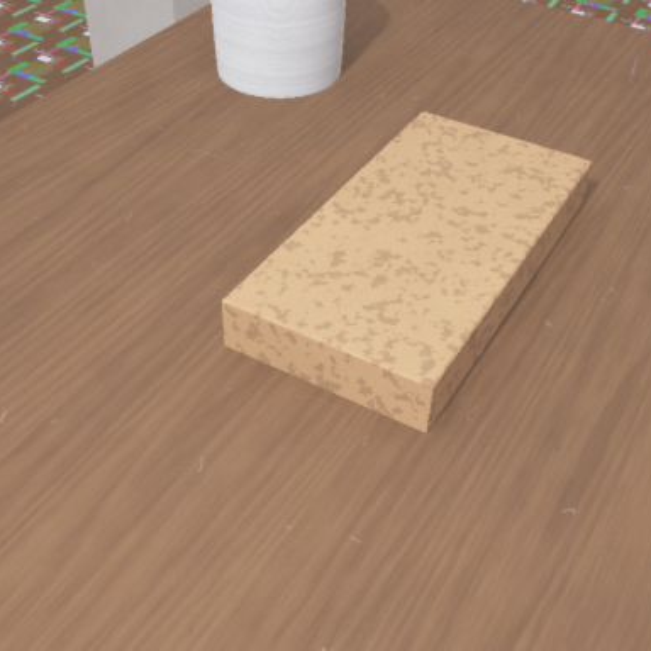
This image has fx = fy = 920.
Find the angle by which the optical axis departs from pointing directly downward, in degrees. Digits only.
48

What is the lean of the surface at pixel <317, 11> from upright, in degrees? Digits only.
1

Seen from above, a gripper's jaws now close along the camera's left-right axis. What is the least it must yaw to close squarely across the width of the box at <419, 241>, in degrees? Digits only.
29

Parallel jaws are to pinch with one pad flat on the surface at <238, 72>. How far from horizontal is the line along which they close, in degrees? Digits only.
3

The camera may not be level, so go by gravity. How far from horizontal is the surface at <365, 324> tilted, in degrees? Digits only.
0

